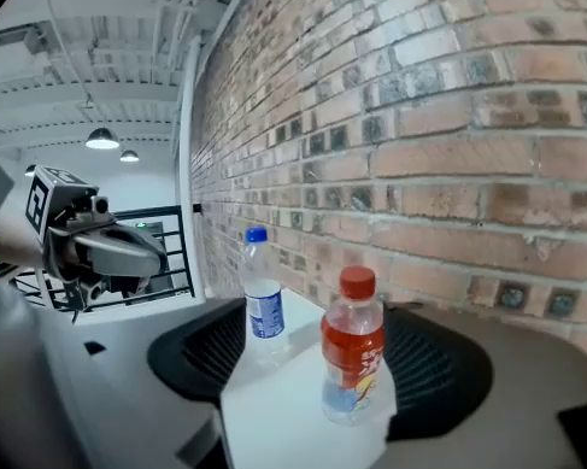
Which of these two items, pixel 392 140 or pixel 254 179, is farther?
pixel 254 179

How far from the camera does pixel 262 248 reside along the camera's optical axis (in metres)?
0.262

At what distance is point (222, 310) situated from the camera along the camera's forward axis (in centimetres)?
7.6

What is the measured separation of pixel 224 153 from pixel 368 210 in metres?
0.866

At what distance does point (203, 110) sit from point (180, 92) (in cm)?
138.2

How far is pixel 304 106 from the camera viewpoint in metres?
0.383

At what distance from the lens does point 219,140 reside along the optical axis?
94.2cm

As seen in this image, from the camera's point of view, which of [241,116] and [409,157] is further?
[241,116]

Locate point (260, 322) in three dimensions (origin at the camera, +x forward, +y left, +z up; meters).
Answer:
(0.279, 0.053, -0.140)

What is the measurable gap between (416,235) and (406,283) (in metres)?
0.086

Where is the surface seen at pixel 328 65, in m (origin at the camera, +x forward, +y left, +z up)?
(0.298, -0.070, 0.373)

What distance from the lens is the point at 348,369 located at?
0.488 feet

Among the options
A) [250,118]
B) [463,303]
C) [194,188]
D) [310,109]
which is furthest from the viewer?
[194,188]

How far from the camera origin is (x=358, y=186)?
31.4 centimetres

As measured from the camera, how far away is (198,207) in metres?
1.671

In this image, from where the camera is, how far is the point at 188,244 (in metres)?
1.422

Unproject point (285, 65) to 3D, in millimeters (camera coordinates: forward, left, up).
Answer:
(408, 38, 497)

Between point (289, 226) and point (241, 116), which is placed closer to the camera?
point (289, 226)

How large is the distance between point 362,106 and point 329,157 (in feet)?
0.398

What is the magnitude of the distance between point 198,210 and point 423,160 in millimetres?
1849

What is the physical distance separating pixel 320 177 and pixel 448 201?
26.1 centimetres

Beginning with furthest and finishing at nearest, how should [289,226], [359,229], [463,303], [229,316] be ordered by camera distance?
1. [289,226]
2. [359,229]
3. [463,303]
4. [229,316]

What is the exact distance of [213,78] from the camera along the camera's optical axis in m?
1.022
